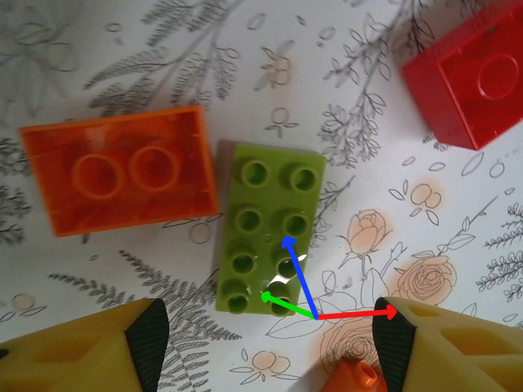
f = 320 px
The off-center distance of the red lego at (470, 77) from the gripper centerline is 5.8 cm right.
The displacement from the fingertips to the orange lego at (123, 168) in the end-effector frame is 4.2 cm left, 4.0 cm up and 1.5 cm forward.
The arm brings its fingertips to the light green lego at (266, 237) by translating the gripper 0.1 cm left, 1.0 cm up and 2.5 cm forward.
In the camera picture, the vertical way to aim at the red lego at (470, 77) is up.
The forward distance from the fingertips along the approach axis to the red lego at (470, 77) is 2.8 cm.
